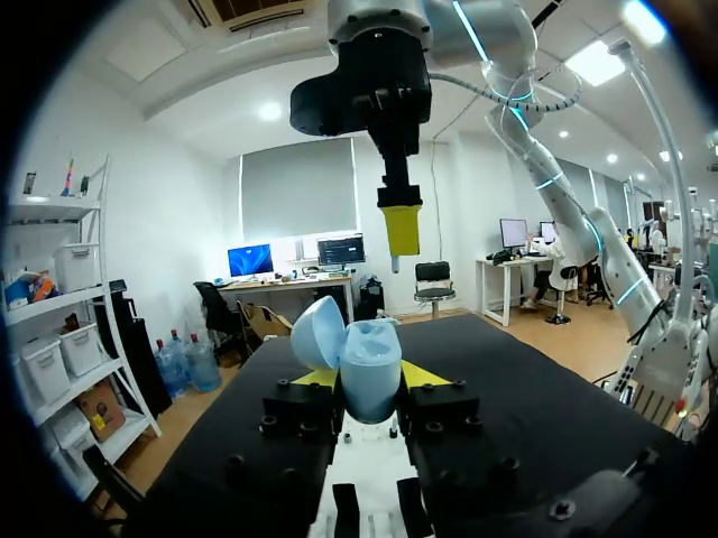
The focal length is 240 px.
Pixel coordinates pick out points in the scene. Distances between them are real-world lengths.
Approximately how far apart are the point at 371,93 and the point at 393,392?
0.563 ft

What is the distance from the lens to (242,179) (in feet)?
8.84

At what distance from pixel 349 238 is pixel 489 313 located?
70.95 inches

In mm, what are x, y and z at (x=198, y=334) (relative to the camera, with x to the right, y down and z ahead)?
(-1859, 659, 2000)

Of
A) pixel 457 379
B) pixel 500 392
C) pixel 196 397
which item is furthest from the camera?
pixel 196 397

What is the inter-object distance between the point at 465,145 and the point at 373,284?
2.10m

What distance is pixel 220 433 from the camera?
9.83 inches

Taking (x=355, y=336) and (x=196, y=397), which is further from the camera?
(x=196, y=397)

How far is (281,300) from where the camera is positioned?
2.58 meters

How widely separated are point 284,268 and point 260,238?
0.51 m

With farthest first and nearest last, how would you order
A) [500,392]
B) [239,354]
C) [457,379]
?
[239,354]
[457,379]
[500,392]

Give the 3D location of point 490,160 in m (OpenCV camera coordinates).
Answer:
(1.566, -1.465, 2.526)

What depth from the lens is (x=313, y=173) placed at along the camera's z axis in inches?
107.41

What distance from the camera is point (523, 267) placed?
2.66 m

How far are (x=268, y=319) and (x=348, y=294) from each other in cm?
95.6

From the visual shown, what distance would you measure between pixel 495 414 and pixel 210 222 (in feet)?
10.45

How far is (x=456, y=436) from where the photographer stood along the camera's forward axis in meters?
0.06

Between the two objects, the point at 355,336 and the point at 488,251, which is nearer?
the point at 355,336

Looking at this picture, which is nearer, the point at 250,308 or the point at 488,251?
the point at 250,308

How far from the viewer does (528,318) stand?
214.9cm

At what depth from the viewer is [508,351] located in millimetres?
434

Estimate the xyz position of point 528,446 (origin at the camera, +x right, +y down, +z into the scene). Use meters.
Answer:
(0.195, 0.213, 0.181)

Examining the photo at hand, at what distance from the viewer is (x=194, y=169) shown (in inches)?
79.53
